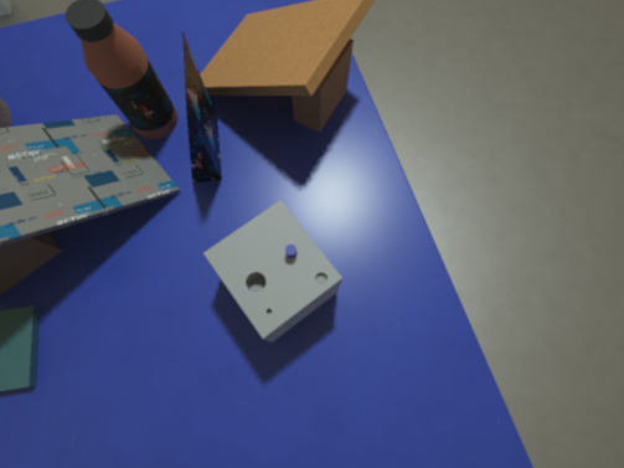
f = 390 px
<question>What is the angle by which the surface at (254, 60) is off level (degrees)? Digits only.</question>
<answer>33</answer>
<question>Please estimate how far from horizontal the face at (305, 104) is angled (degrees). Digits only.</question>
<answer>90</answer>
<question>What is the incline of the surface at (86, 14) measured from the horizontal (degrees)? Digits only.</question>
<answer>0</answer>
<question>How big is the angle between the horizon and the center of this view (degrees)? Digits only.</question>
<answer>73</answer>
